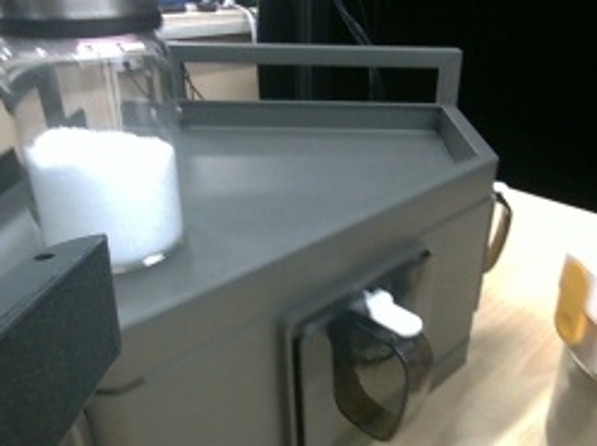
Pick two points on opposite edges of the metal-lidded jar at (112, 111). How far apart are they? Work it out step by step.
Actual span ≈ 5.1 cm
Opposite edges: (18, 127), (174, 101)
Span in the image = √((174 - 18)² + (127 - 101)²) = 158 px
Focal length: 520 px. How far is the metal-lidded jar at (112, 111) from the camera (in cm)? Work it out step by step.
Depth = focal length × actual span / span in the image = 520 × 5.1 / 158 = 16.8 cm
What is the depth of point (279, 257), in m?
0.169
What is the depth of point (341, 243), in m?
0.189
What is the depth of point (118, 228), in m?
0.182
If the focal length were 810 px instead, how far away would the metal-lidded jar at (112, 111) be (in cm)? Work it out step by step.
Depth = focal length × actual span / span in the image = 810 × 5.1 / 158 = 26.1 cm
